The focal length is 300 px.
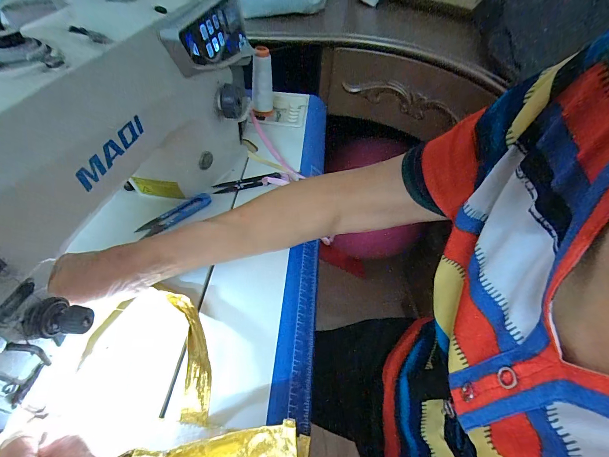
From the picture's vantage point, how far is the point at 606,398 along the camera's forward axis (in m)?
0.154

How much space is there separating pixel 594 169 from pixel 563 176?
15mm

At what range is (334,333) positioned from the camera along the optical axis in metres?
0.535

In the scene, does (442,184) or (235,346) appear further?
(235,346)

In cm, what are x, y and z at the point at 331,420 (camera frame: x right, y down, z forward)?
(4.3, 30.8, 47.7)

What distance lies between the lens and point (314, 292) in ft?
1.186

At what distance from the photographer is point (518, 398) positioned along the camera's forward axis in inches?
7.98

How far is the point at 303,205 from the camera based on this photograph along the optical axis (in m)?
0.325

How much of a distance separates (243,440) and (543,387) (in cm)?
20.8

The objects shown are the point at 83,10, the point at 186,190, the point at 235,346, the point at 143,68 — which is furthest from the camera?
the point at 83,10

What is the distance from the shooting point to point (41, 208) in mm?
171

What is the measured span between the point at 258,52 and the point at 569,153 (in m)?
0.450

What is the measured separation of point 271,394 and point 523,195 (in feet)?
0.864

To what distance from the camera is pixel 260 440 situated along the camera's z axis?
222mm

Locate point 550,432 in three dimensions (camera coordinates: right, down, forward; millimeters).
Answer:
(149, 123, 180)

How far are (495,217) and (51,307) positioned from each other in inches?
12.35

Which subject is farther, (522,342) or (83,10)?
(83,10)

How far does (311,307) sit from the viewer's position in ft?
1.134

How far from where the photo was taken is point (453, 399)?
0.256 metres

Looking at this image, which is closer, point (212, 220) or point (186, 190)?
point (212, 220)

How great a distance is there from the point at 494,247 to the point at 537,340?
0.229 ft

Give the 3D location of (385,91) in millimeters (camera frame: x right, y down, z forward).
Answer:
(212, -358, 778)

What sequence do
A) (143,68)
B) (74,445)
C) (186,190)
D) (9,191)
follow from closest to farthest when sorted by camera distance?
(9,191) → (74,445) → (143,68) → (186,190)
